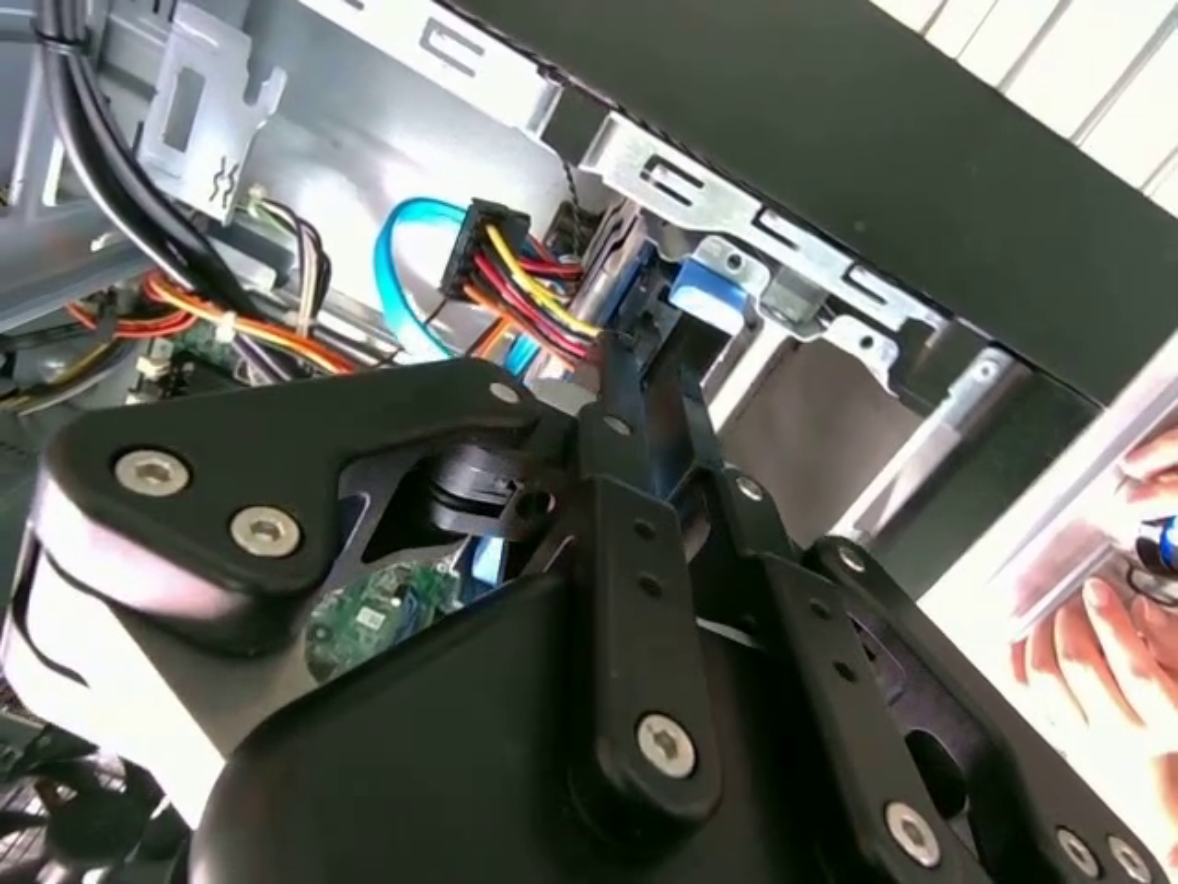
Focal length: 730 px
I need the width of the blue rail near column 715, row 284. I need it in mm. A grasp on the blue rail near column 715, row 284 requires a jaw opening of about 10 mm.
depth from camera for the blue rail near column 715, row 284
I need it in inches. From the viewpoint of this photo, the blue rail near column 715, row 284 is 6 in away.
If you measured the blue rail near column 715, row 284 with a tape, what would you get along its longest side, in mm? The overall length of the blue rail near column 715, row 284 works out to 18 mm.
